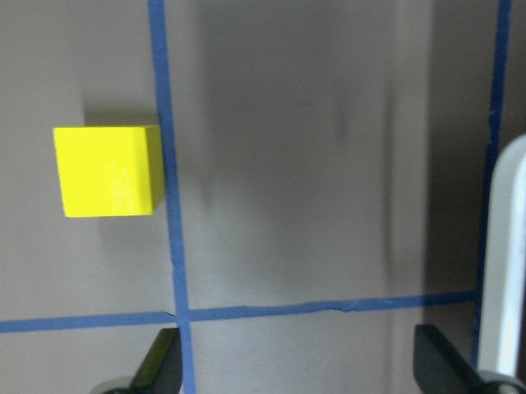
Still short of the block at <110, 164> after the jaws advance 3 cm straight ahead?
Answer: Yes.
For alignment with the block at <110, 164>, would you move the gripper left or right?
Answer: left
